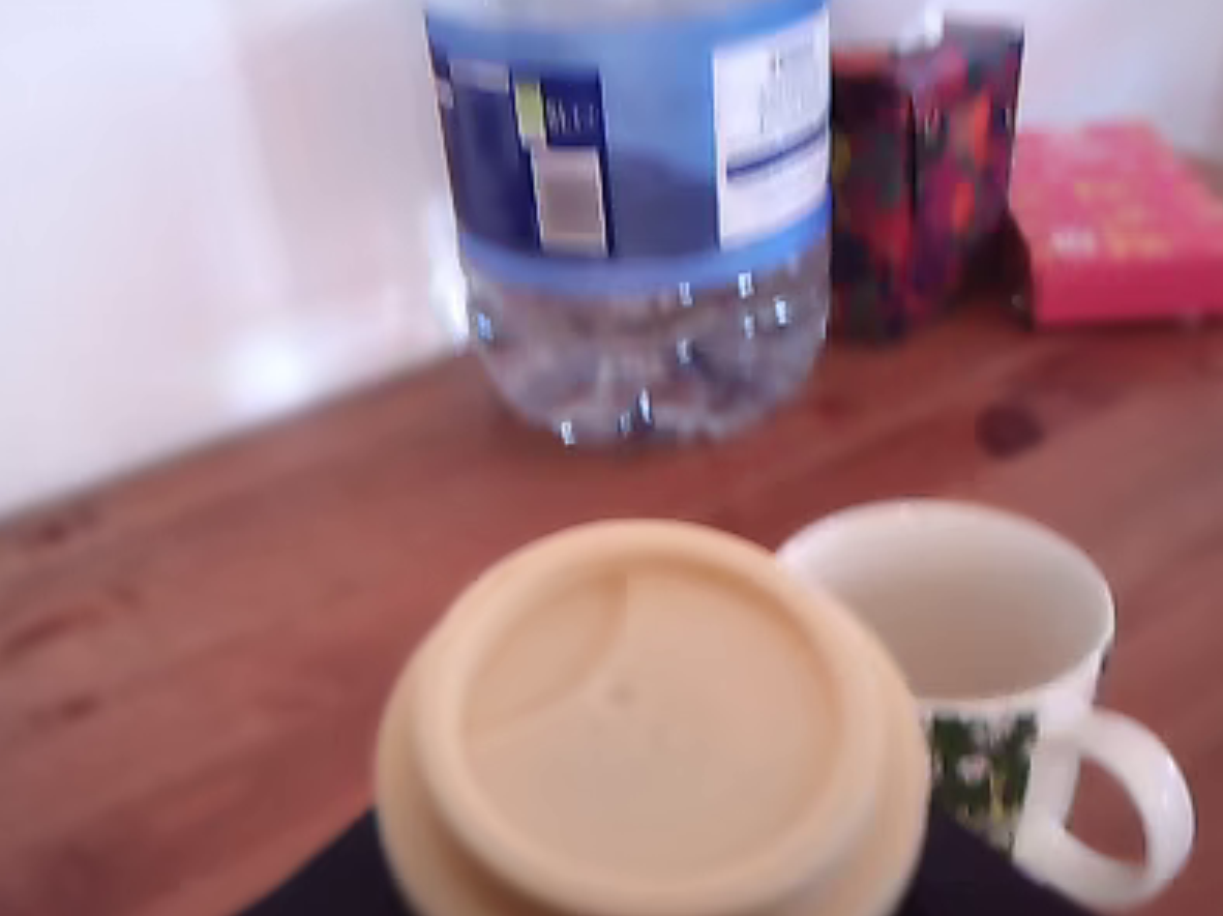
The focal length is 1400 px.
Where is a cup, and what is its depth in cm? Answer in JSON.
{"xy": [988, 603], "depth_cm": 36.2}
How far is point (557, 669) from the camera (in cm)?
8.9
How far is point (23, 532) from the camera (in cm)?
55.0
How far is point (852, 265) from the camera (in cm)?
60.8
